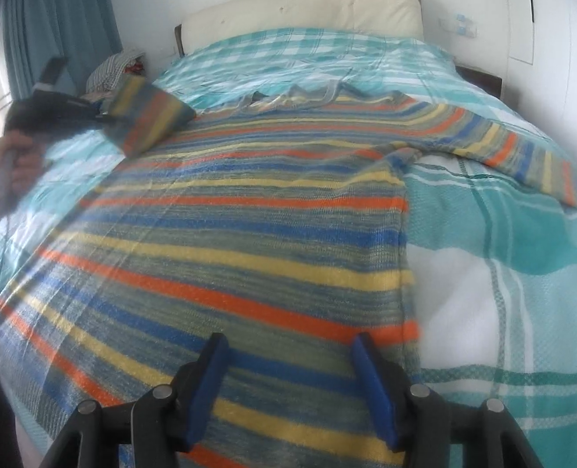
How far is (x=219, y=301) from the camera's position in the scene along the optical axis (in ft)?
0.426

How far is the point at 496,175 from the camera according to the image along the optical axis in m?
0.181

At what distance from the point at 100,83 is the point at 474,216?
2.557m

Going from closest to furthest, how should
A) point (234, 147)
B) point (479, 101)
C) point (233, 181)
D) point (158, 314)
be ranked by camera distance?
1. point (158, 314)
2. point (233, 181)
3. point (234, 147)
4. point (479, 101)

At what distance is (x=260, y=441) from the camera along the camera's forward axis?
7.9 centimetres

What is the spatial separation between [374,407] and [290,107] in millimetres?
377

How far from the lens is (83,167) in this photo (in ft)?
1.375

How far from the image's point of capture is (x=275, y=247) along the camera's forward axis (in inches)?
5.95

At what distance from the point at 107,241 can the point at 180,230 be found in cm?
7.7

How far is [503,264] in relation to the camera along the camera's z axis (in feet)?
0.403

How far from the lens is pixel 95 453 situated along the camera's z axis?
0.120ft

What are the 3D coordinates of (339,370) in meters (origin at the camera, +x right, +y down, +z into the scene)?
(0.021, 0.054, 0.097)

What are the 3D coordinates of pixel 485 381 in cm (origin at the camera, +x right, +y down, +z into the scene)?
(8.6, 6.0, 8.0)

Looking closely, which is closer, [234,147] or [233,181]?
[233,181]

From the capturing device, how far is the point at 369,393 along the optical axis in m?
0.078

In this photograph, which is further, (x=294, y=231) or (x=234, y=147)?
(x=234, y=147)

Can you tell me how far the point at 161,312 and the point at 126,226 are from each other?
0.109 meters

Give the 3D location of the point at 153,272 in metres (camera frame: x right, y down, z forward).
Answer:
(-0.084, 0.022, 0.152)

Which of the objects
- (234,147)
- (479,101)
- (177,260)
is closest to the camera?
(177,260)

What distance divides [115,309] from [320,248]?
0.128m

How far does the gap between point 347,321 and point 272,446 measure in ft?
0.205

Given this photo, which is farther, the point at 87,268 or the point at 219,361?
the point at 87,268

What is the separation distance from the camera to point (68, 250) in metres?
0.195
